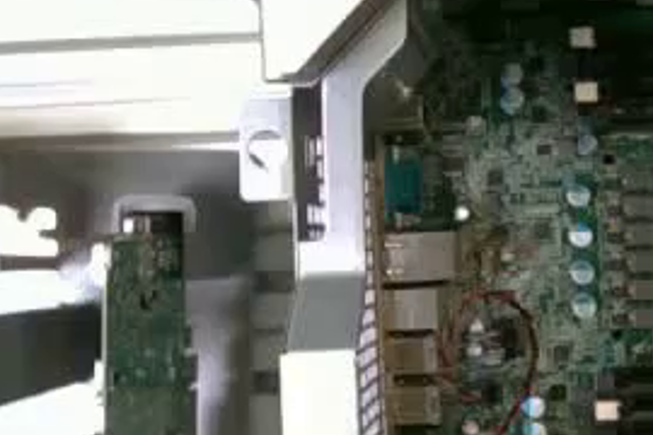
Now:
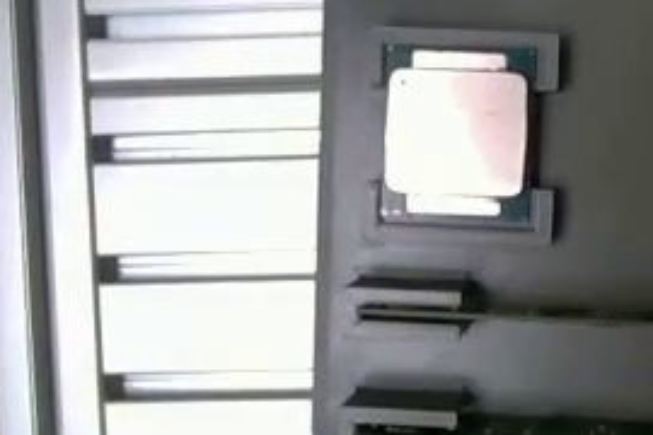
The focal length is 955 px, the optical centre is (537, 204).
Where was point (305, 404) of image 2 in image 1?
out of view
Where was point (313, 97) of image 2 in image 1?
out of view
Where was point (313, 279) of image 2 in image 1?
out of view
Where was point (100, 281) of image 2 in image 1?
out of view
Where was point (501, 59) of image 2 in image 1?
out of view
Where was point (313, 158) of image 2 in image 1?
out of view
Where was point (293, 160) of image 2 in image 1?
out of view
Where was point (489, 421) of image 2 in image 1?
out of view
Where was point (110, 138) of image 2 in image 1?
out of view
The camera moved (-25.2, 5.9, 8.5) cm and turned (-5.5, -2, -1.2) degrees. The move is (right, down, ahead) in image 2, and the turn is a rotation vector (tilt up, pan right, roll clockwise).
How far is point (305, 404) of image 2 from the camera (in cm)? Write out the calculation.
Match in image 1: out of view, so can't triangulate
Estimated depth ≈ 31.4 cm
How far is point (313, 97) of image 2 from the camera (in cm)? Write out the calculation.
Match in image 1: out of view, so can't triangulate
Estimated depth ≈ 30.9 cm
